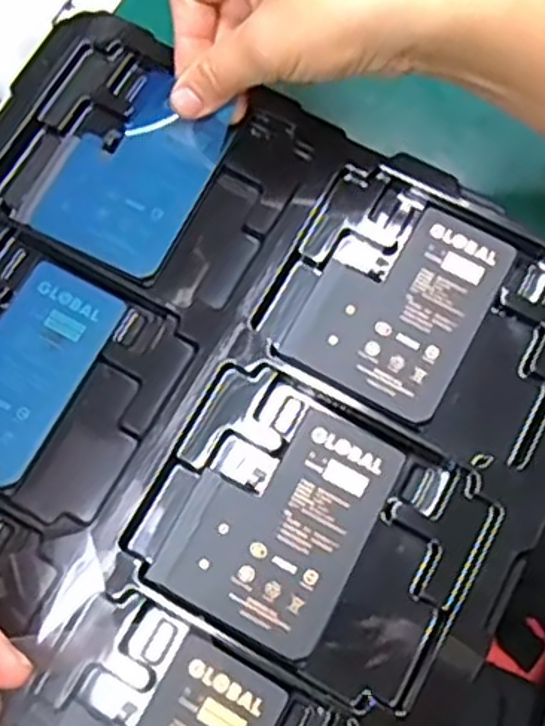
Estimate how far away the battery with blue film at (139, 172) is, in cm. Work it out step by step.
Edges: (171, 76), (72, 249)
Real size ≈ 8.6 cm
Apparent size = √((171 - 72)² + (249 - 76)²) = 199 px
Focal length ≈ 860 px
Distance = focal length × real size / apparent size = 860 × 8.6 / 199 = 37.2 cm
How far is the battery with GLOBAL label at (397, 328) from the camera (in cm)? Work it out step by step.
Edges: (444, 212), (350, 390)
Real size ≈ 8.3 cm
Apparent size = √((444 - 350)² + (390 - 212)²) = 201 px
Distance = focal length × real size / apparent size = 860 × 8.3 / 201 = 35.5 cm
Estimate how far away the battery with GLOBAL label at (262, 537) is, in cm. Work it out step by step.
Edges: (337, 417), (222, 623)
Real size ≈ 9.0 cm
Apparent size = √((337 - 222)² + (623 - 417)²) = 236 px
Distance = focal length × real size / apparent size = 860 × 9.0 / 236 = 32.8 cm
